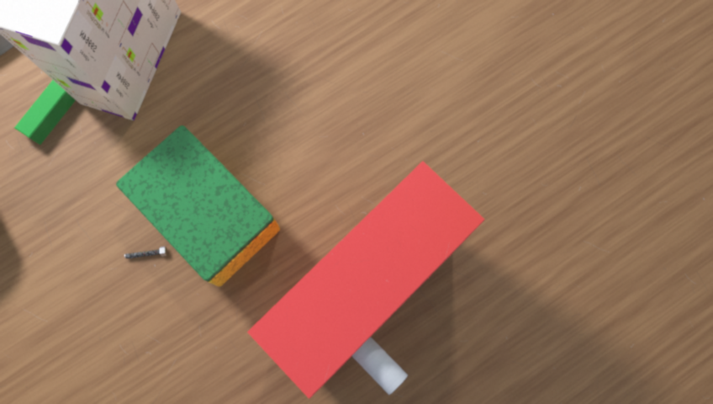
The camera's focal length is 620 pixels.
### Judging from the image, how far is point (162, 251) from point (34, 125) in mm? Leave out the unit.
135

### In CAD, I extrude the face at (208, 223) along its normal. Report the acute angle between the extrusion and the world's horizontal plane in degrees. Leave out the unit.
90

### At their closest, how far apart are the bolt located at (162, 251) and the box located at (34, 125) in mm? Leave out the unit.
112

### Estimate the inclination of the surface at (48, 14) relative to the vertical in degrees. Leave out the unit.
90

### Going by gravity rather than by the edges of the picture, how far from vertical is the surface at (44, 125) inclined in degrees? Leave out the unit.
1

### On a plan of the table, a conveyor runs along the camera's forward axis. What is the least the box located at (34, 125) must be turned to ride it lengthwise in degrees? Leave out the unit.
34

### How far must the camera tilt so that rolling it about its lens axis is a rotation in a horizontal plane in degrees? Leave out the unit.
13

